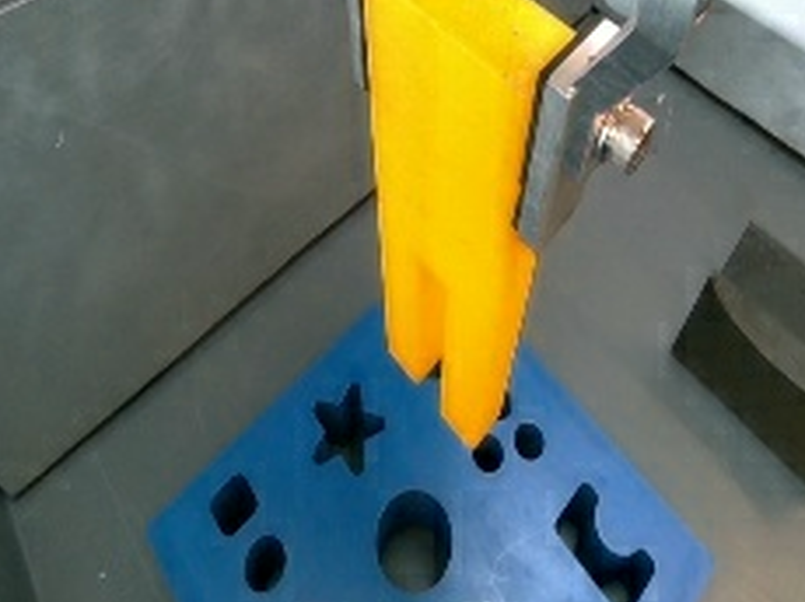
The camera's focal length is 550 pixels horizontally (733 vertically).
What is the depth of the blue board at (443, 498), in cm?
31.8
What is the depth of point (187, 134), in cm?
40.5
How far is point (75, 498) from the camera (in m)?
0.36
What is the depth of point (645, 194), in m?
0.50
